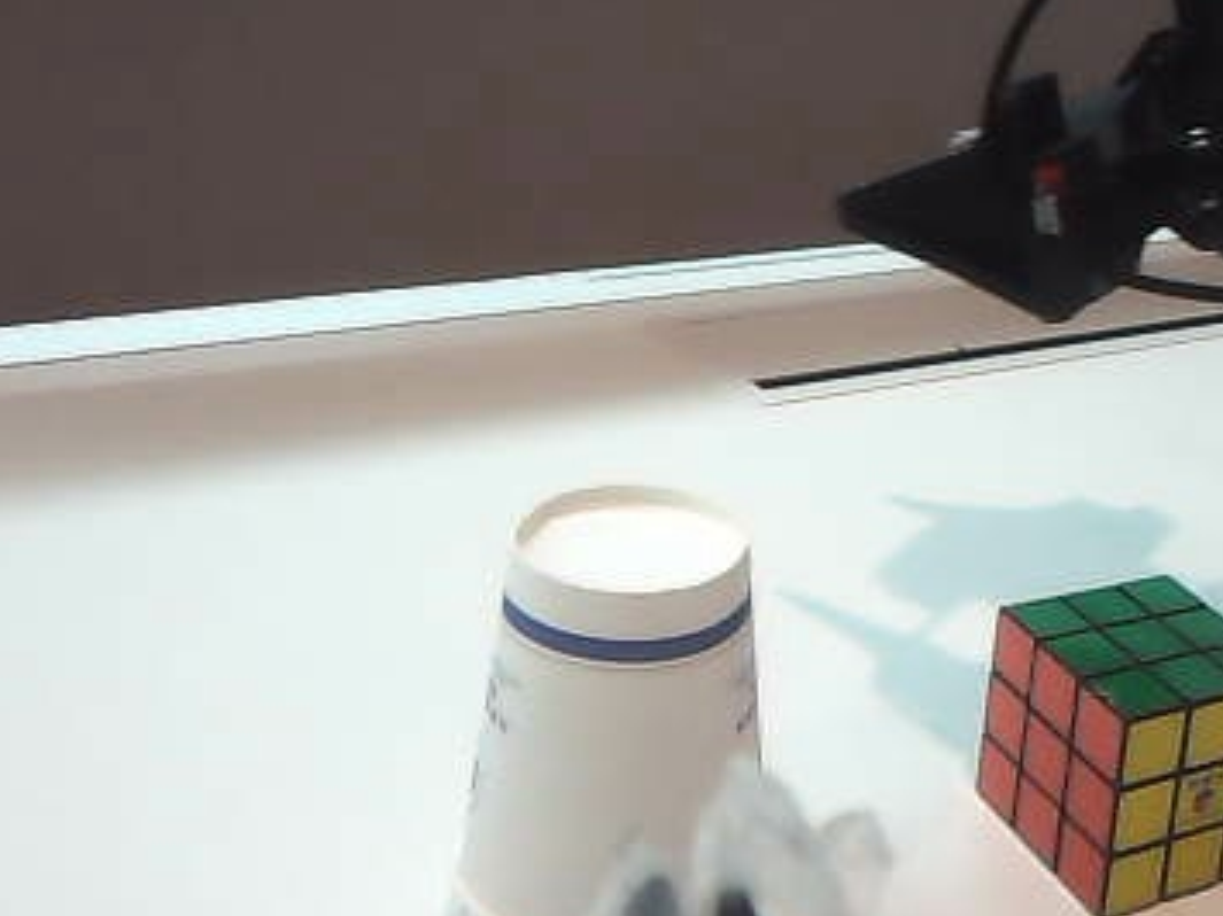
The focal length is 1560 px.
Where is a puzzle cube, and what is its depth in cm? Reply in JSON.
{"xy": [1142, 721], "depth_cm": 36.9}
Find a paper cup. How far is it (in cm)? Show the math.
Position in the image: (621, 687)
Endpoints: (487, 730), (722, 768)
Apparent size = sqrt((722 - 487)**2 + (768 - 730)**2) = 238 px
Physical size ~ 5.1 cm
Distance from the camera = focal length * physical size / apparent size = 1560 * 5.1 / 238 = 33.4 cm
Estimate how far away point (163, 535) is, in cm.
53.4
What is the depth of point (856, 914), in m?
0.380
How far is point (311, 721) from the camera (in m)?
0.438
